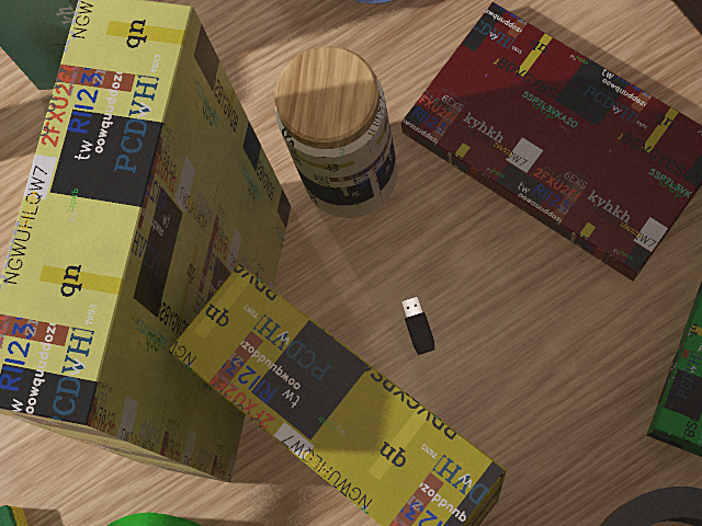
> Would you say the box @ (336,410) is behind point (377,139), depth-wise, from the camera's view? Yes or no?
no
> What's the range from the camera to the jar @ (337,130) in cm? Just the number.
67
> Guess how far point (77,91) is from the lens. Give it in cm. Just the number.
53
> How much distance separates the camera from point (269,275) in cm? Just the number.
78
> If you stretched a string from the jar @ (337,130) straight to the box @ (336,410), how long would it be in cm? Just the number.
19
